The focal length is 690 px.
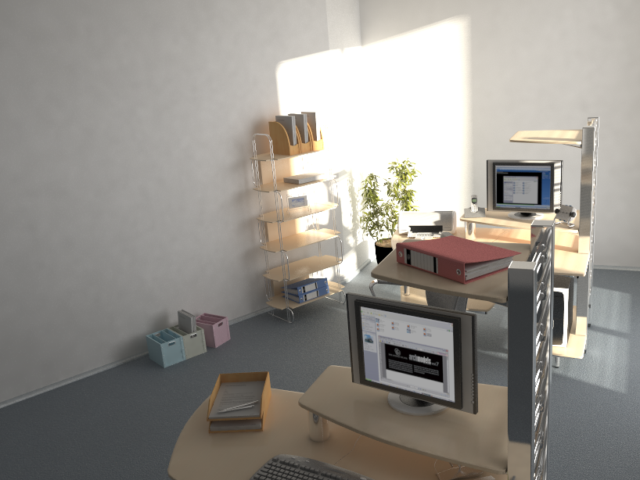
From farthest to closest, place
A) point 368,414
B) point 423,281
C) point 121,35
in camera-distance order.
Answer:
point 121,35 > point 368,414 > point 423,281

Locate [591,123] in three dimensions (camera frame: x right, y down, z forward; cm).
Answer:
(187, -80, 484)

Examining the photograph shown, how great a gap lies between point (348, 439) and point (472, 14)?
4.72m

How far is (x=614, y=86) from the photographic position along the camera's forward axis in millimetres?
5992

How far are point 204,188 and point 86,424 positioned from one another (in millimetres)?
2018

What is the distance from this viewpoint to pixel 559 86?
6168 mm

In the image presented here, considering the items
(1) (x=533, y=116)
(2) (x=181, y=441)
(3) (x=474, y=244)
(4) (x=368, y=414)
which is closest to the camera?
(3) (x=474, y=244)

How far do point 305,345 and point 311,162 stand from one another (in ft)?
5.60

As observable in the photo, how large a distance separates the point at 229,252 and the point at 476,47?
2.91 meters

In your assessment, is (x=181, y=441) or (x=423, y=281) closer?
(x=423, y=281)

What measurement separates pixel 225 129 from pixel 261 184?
58 cm

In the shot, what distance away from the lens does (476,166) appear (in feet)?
21.8

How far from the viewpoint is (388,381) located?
2.61m

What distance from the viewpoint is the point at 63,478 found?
12.6 feet

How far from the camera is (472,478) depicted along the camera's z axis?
2.40 meters

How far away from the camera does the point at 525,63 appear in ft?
20.4

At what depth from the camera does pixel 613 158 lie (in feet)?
20.2

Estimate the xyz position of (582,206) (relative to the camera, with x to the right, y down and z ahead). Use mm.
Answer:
(1710, -215, 4560)

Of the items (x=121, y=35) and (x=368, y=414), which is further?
(x=121, y=35)

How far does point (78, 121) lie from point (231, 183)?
134 centimetres

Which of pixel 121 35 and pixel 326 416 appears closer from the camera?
pixel 326 416

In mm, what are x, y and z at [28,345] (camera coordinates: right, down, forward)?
(-2043, 738, 4809)

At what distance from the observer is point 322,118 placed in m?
6.15
